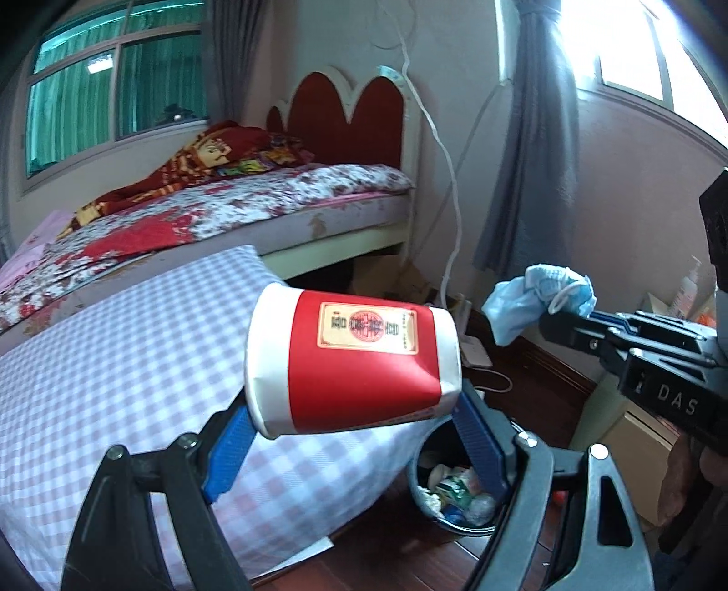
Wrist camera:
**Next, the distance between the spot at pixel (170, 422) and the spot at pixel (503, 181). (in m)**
0.843 metres

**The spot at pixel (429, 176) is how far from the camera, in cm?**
96.2 centimetres

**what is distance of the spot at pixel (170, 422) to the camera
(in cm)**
21.9 centimetres

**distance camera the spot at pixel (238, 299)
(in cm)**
40.1 centimetres

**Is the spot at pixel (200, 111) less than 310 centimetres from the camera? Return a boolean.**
true

